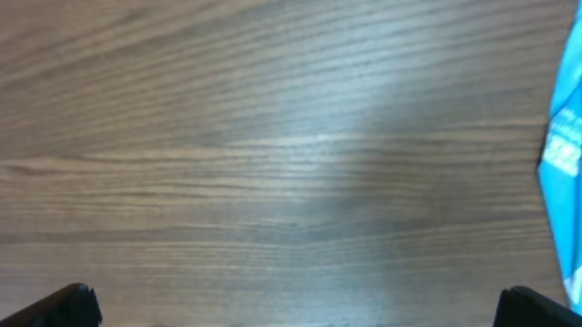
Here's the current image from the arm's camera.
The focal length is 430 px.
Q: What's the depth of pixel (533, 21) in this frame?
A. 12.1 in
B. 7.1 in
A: A
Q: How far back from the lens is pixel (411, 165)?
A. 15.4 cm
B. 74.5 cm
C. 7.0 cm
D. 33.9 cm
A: D
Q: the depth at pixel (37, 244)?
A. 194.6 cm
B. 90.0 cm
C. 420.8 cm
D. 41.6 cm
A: D
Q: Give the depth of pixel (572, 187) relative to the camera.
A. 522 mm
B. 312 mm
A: B
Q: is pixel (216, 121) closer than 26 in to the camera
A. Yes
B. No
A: A
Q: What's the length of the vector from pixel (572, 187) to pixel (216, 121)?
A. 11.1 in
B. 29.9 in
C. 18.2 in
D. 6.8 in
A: A
